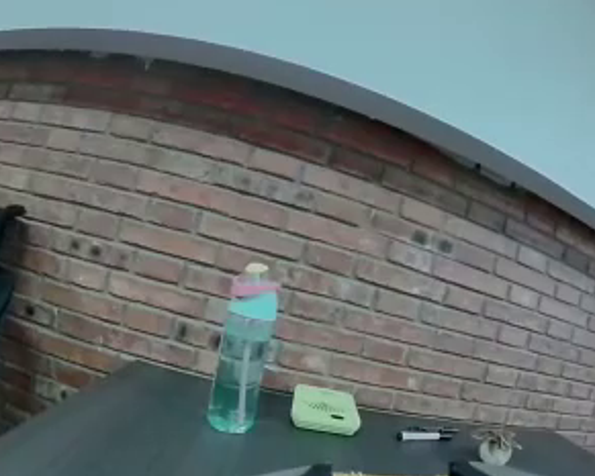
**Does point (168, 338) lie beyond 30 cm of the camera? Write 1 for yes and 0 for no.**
1

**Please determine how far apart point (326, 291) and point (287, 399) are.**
approximately 26.3 cm

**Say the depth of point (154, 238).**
approximately 73.5 cm

